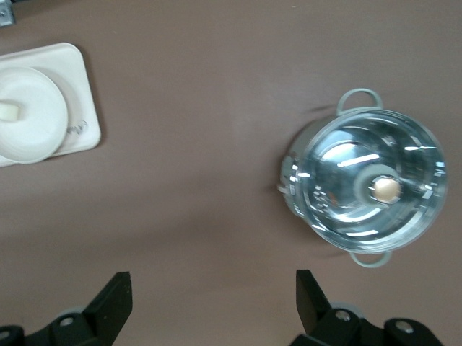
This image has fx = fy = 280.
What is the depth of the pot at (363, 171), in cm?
46.0
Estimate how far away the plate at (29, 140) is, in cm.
58.7
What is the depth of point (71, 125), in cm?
59.2
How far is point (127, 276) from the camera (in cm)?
15.2
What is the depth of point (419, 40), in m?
0.546
